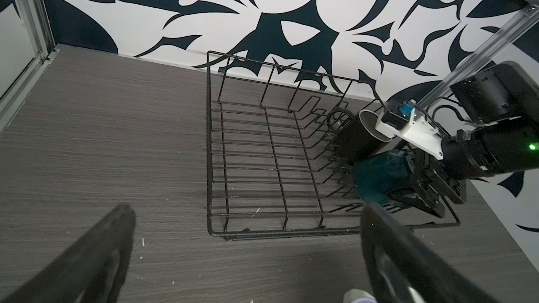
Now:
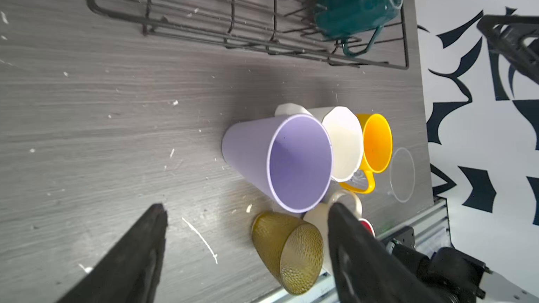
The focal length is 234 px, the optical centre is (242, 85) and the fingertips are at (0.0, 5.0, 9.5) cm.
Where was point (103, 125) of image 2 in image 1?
out of view
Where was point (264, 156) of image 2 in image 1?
out of view
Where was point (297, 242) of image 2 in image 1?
out of view
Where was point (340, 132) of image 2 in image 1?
out of view
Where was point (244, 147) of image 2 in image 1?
out of view
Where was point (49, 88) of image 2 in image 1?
[162, 297]
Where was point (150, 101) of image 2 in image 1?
[231, 302]
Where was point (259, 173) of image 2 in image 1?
out of view
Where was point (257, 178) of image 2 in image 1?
out of view
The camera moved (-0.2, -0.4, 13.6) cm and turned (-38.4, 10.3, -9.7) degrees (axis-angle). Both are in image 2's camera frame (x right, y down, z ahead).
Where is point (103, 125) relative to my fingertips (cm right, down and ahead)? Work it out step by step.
Same point in image 1: out of view, so can't triangulate
Depth: about 24.1 cm
Right of the camera: about -14.4 cm
Down from the camera: about 3.9 cm
From the fingertips = (right, down, depth) - fingertips = (-14.4, 3.9, 24.1) - (0.0, 5.0, 9.5) = (-14.4, -1.1, 14.6) cm
Would closing now pinch that exact spot? no
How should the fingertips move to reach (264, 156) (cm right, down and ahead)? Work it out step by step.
Same point in image 1: out of view, so can't triangulate
Depth: about 21.1 cm
Right of the camera: about 1.9 cm
Down from the camera: about 5.9 cm
From the fingertips = (right, down, depth) - fingertips = (1.9, 5.9, 21.1) - (0.0, 5.0, 9.5) = (1.9, 0.9, 11.6) cm
Would closing now pinch that exact spot? no
